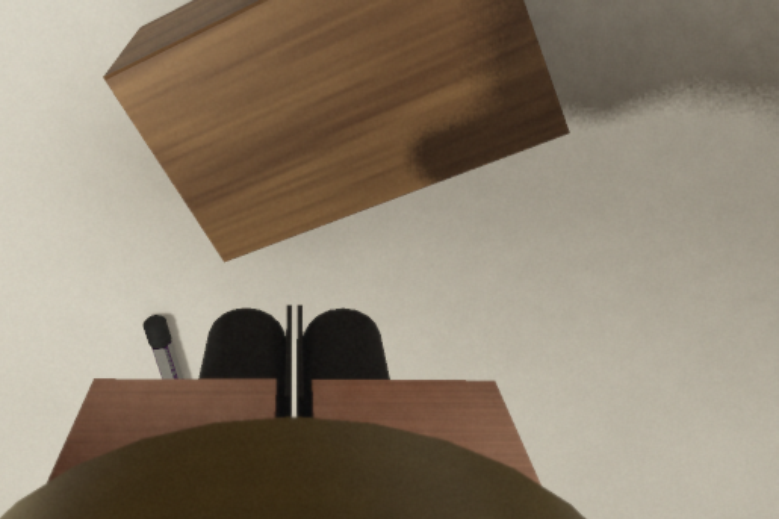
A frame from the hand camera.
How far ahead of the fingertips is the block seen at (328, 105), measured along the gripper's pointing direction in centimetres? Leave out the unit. 5.3
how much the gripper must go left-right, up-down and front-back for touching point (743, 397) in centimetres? right: 14.5; down: 7.2; forward: 9.9
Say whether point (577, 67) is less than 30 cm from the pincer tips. yes
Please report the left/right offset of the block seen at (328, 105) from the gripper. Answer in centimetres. right: 0.8
